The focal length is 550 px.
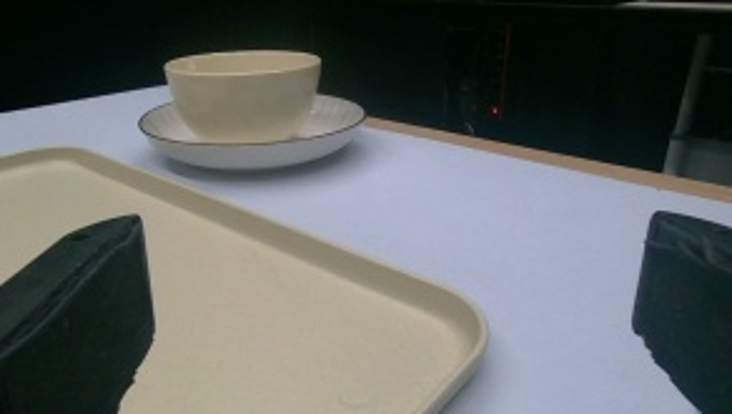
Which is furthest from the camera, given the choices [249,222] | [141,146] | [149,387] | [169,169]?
[141,146]

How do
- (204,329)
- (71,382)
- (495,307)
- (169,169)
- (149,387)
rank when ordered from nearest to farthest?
(71,382), (149,387), (204,329), (495,307), (169,169)

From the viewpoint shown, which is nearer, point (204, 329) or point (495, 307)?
point (204, 329)

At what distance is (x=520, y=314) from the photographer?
237 mm

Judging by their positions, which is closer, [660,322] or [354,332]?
[660,322]

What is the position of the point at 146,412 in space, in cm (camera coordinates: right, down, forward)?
(-7.2, 6.8, 17.7)

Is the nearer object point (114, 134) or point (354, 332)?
point (354, 332)

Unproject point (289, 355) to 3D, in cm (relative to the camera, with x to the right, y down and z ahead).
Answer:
(-2.9, 5.6, 20.5)

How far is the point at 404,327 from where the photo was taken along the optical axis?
8.76 inches

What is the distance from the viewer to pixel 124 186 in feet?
1.177

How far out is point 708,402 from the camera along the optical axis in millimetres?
73

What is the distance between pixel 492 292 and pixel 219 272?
0.129 metres

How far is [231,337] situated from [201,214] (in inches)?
4.70

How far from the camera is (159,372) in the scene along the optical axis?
19.5cm

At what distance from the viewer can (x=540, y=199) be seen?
35.9 cm

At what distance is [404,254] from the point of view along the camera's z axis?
286 millimetres

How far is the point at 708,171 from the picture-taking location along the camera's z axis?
1.527m

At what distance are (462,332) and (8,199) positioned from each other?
29.8cm

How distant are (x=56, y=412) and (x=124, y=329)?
0.056 ft

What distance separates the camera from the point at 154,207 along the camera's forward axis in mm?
331

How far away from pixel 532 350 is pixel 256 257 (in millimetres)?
137

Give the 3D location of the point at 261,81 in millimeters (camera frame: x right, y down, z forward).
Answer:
(-72, -86, 371)

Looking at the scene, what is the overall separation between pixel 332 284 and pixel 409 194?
12.7cm
